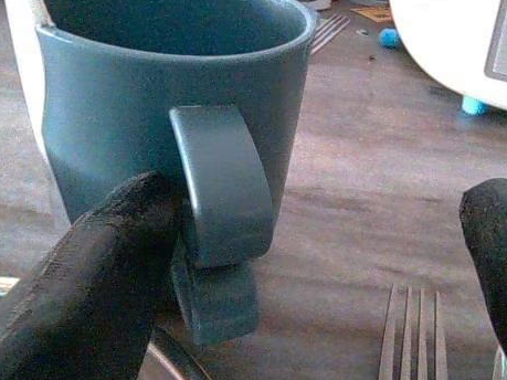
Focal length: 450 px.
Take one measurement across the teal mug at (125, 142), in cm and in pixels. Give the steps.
Real size ≈ 6.9 cm
Endpoints: (32, 125), (286, 172)
Apparent size = √((286 - 32)² + (172 - 125)²) = 258 px
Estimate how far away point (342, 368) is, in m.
0.144
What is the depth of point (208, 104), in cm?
9.6
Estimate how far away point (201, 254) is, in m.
0.086
